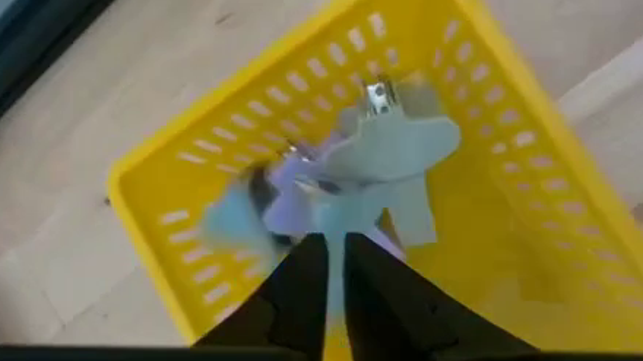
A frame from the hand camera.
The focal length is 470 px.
Judging by eye, the spot at pixel [200, 193] is 16.1 centimeters from the camera.
When the spot at pixel [155, 138] and the spot at pixel [189, 75] are compared by camera distance, the farther is the spot at pixel [189, 75].
Measured point to point, the spot at pixel [376, 43] and the spot at pixel [519, 38] are 5.8 centimeters apart.
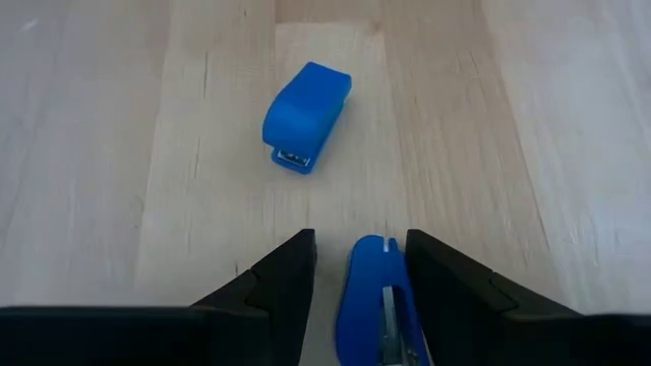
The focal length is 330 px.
Judging by eye, the spot at pixel [233, 139] is 12.5 centimeters from the camera.
When the spot at pixel [633, 294] and the spot at pixel [174, 88] are compared by camera distance, the farther is the spot at pixel [174, 88].
Measured point to point, the spot at pixel [174, 88] and the spot at pixel [107, 333] are 11.8 centimeters apart.
